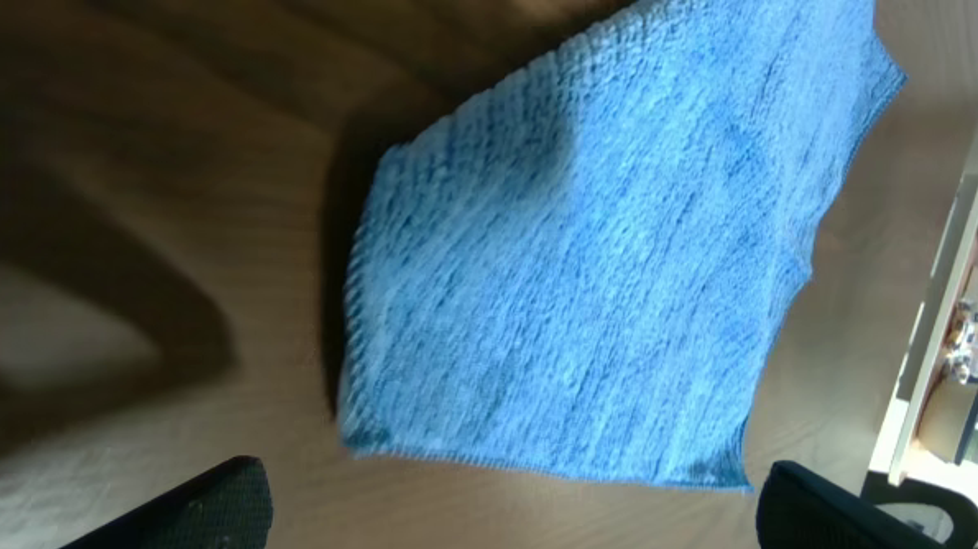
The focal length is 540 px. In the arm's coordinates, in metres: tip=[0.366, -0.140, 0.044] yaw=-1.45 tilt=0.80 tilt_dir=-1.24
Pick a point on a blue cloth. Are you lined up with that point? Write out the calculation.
Blue cloth: pixel (579, 273)
Spot straight below the gripper: (353, 388)
Gap right in the picture: about 0.082 m
Gap up in the picture: about 0.014 m
Picture right, in the arm's axes = (cos(yaw), sin(yaw)) = (cos(-1.45), sin(-1.45)) = (0.121, -0.993)
Picture up, in the arm's axes = (-sin(yaw), cos(yaw)) = (0.993, 0.121)
Move = gap right * picture right + gap up * picture up = 0.082 * (0.121, -0.993) + 0.014 * (0.993, 0.121) = (0.024, -0.080) m
Target = tip + move = (0.366, -0.140) + (0.024, -0.080) = (0.390, -0.220) m
Length of the move = sqrt(0.024^2 + (-0.080)^2) = 0.084 m
Lined up (within 0.02 m)? 0.084 >= 0.02, so no
